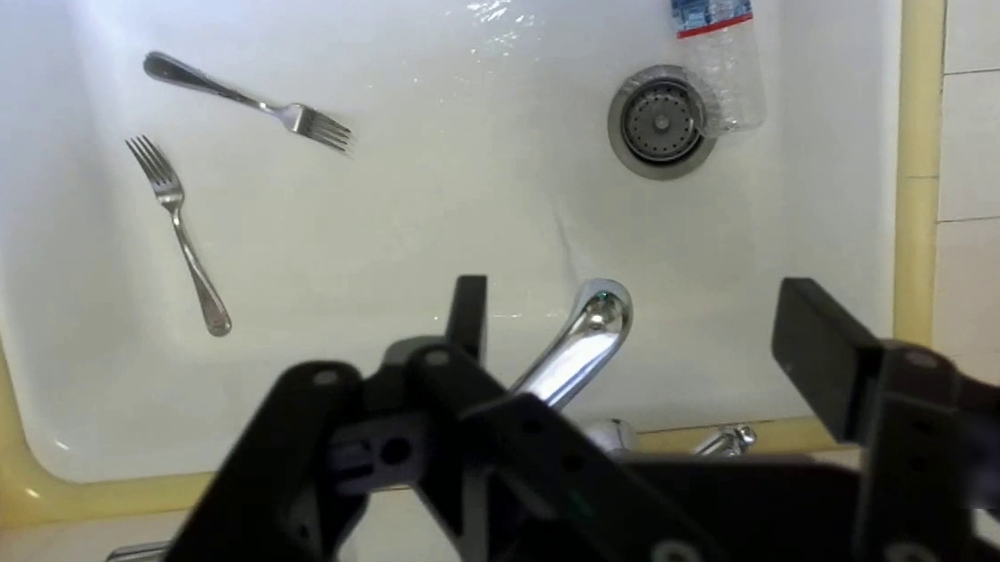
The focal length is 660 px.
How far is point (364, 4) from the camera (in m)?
0.619
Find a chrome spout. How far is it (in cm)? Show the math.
Position in the image: (587, 342)
Endpoints: (559, 333), (603, 364)
Size in pixels = √((603 − 559)² + (364 − 333)²) = 54 px
Real size ≈ 2.6 cm
Distance = focal length × real size ÷ size in pixels = 660 × 2.6 ÷ 54 = 31.8 cm
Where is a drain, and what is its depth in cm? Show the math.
Position in the image: (659, 114)
Endpoints: (628, 78), (689, 170)
Size in pixels = √((689 − 628)² + (170 − 78)²) = 110 px
Real size ≈ 11.1 cm
Distance = focal length × real size ÷ size in pixels = 660 × 11.1 ÷ 110 = 66.6 cm
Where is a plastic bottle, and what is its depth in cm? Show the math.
Position in the image: (711, 8)
Endpoints: (677, 29), (752, 14)
Size in pixels = √((752 − 677)² + (29 − 14)²) = 76 px
Real size ≈ 6.5 cm
Distance = focal length × real size ÷ size in pixels = 660 × 6.5 ÷ 76 = 56.4 cm
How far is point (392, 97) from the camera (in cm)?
64.1
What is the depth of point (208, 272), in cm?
67.3
